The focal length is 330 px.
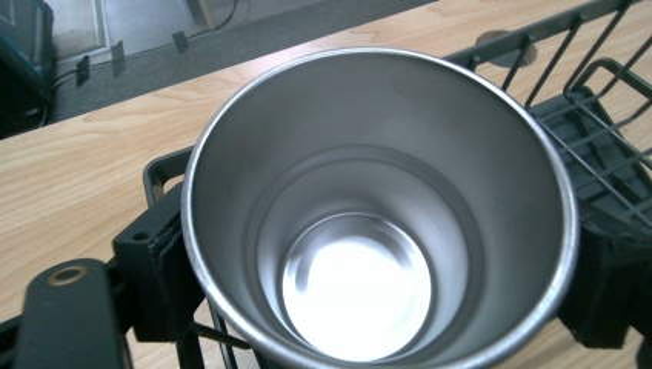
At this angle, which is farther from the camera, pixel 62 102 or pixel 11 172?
pixel 62 102

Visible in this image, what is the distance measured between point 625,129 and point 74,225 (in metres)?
0.375

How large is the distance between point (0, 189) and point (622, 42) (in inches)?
19.37

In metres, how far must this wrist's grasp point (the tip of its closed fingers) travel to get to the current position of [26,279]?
0.214

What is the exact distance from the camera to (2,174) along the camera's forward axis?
0.787ft

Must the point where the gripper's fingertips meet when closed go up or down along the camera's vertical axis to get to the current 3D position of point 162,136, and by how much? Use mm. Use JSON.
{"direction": "up", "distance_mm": 44}

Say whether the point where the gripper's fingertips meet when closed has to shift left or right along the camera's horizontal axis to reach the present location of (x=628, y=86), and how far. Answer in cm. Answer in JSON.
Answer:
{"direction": "right", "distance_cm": 21.8}

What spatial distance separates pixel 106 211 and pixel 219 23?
1.424m

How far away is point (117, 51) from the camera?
1.359 metres

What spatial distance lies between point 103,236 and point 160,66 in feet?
4.242

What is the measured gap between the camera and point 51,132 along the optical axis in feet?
0.847

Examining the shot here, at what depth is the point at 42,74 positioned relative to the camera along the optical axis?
1185 millimetres

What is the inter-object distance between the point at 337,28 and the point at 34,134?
1293mm

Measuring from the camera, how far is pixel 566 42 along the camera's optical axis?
5.79 inches

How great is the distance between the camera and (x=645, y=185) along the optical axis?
0.584 ft

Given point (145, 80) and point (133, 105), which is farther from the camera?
point (145, 80)

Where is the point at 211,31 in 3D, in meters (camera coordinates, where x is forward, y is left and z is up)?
(1.391, 0.481, 0.643)

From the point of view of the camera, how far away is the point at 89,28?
4.747ft

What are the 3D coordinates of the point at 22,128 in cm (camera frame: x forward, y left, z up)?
(113.3, 103.9, 19.3)

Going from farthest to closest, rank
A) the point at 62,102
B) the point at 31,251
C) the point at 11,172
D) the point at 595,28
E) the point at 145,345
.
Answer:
the point at 62,102, the point at 595,28, the point at 11,172, the point at 31,251, the point at 145,345

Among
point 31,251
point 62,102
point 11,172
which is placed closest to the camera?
point 31,251

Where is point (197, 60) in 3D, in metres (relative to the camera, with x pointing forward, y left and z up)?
(1.301, 0.504, 0.486)

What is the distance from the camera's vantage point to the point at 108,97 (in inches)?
48.07

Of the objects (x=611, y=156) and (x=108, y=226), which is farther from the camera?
(x=108, y=226)

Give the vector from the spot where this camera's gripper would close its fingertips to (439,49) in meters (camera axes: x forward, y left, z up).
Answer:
(0.172, -0.087, 0.123)

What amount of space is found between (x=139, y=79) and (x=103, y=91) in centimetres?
13.3

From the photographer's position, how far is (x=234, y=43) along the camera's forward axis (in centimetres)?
134.5
